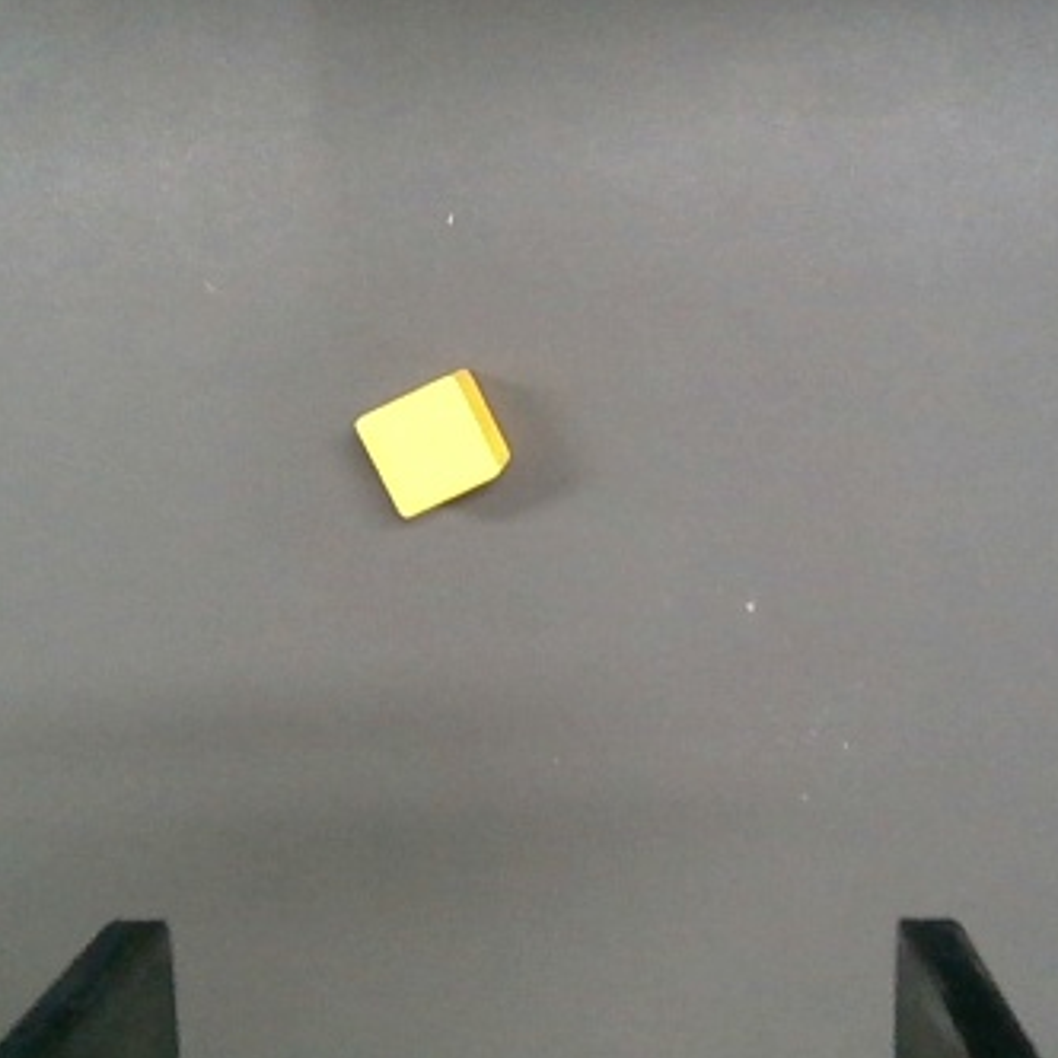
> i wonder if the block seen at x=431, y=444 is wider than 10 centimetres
nope
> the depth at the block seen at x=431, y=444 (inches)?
22 inches
